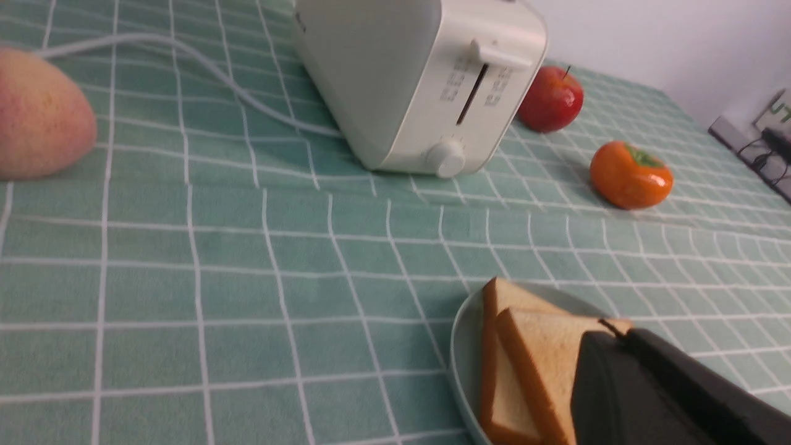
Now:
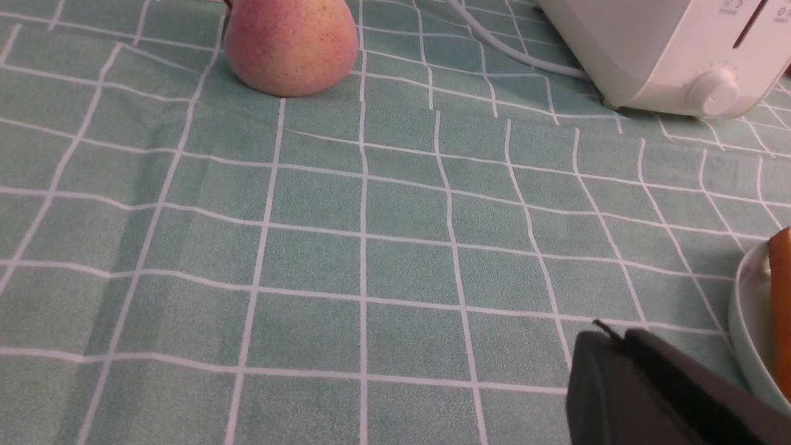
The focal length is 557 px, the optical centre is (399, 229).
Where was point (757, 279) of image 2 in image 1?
[477, 317]
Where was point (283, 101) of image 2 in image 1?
[11, 186]
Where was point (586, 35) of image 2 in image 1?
[341, 102]
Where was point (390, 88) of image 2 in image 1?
[142, 160]
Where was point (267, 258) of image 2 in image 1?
out of view
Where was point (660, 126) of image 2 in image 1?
[410, 182]
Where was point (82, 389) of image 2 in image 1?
out of view
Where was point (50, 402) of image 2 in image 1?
out of view
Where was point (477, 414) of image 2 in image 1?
out of view
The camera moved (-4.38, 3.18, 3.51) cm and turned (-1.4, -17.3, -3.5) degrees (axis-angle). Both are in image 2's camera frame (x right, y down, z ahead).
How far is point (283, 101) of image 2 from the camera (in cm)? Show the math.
Match in image 1: (11, 186)
Lens distortion: small
Corrected for the turn = (11, 186) rotated by (1.4, 17.3, 3.5) degrees = (225, 163)
Shift in y = 163 - 101 = 62 px
Pixels from centre = 163 - 229 = -66 px
Depth = (focal length × move down - pixels from centre × move ahead) / shift = (557 × 3.18 - (-66) × 3.51) / 62 = (1771.26 - (-231.66)) / 62 = 2002.92 / 62 = 32.3 cm
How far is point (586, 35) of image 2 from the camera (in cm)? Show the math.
Match in image 1: (341, 102)
Lens distortion: small
Corrected for the turn = (341, 102) rotated by (1.4, 17.3, 3.5) degrees = (520, 87)
Shift in x = 520 - 586 = -66 px
Pixels from centre = 520 - 399 = 121 px
Depth = (focal length × move right - pixels from centre × move ahead) / shift = (557 × (-4.38) - 121 × 3.51) / (-66) = (-2439.66 - 424.71) / (-66) = -2864.37 / (-66) = 43.4 cm
